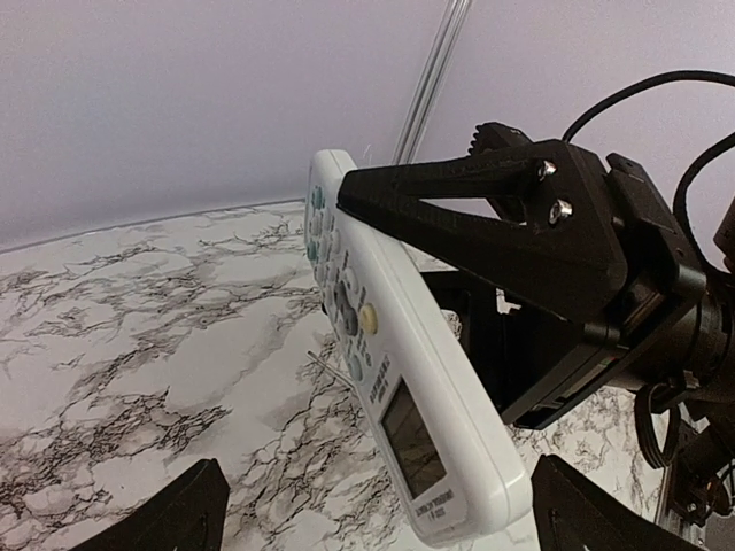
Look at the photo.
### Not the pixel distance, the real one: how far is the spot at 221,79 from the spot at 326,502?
20.6 in

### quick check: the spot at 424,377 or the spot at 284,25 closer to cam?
The spot at 424,377

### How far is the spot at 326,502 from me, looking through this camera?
10.0 in

